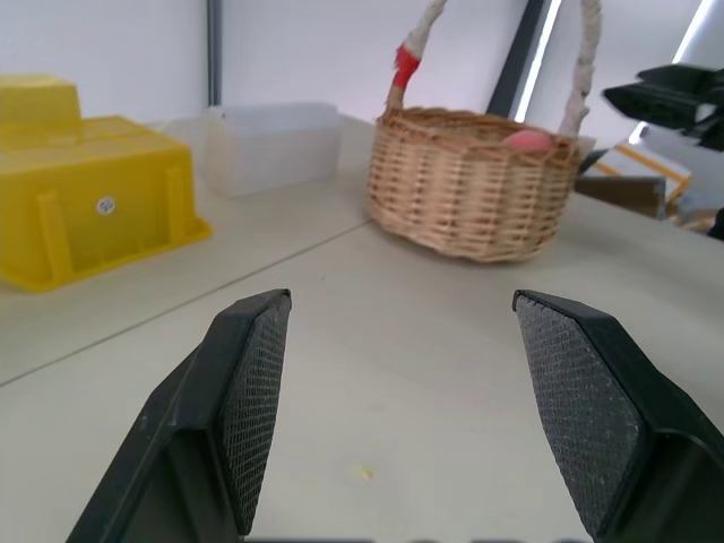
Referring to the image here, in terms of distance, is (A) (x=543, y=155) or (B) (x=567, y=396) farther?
(A) (x=543, y=155)

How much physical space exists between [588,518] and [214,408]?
61 millimetres

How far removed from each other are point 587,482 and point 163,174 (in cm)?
34.3

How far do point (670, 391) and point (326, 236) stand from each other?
36.5cm

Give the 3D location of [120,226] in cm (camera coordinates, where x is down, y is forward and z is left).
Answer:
(-3.4, 32.6, 17.8)

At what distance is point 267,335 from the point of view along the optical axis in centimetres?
8.4

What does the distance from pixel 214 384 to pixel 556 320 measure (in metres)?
0.06

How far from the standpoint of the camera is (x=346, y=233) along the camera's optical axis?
430 millimetres

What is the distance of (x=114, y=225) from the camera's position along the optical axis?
1.058ft

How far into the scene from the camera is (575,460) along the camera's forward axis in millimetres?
76

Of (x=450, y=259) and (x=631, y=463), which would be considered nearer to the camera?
(x=631, y=463)

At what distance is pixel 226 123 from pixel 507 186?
0.876 ft

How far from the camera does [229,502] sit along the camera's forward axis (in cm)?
6.6

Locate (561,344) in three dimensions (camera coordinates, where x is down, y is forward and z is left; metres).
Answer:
(0.013, 0.083, -0.037)

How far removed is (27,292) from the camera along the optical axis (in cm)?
29.3

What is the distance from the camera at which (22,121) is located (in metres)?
0.34

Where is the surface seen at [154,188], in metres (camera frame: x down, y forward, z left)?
(-0.064, 0.336, 0.158)

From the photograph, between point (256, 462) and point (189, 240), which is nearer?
point (256, 462)

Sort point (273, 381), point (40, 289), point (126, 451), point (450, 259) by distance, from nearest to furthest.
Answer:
point (126, 451)
point (273, 381)
point (40, 289)
point (450, 259)

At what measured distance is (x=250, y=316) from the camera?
3.10 inches

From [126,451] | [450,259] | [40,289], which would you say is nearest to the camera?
[126,451]

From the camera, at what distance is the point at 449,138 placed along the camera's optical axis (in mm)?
366
